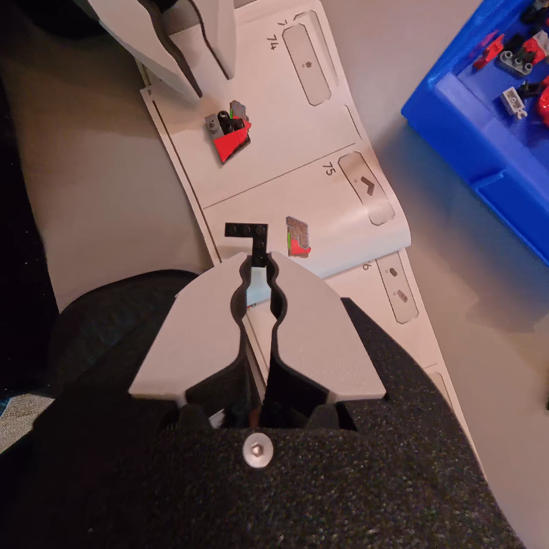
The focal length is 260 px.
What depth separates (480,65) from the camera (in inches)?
7.24

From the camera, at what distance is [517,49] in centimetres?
18.4

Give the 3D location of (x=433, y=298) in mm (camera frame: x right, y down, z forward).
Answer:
(114, 17, 192)

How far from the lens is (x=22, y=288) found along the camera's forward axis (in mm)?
162

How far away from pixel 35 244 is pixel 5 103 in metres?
0.101

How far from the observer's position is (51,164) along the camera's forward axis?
0.173 meters

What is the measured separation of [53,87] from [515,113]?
1.055 feet

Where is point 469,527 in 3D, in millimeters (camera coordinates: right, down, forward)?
(31, 40, 43)

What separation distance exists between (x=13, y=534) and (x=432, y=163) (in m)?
0.247

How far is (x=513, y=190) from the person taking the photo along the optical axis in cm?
14.6

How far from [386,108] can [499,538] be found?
21.8 cm

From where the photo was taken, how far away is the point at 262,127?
0.180 meters

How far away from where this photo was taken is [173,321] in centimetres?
8.3

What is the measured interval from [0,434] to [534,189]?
4.573 feet

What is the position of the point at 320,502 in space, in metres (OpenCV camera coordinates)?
(0.008, 0.038, 0.044)

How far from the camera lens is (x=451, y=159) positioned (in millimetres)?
160

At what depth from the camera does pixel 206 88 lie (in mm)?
177

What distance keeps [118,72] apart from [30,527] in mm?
237
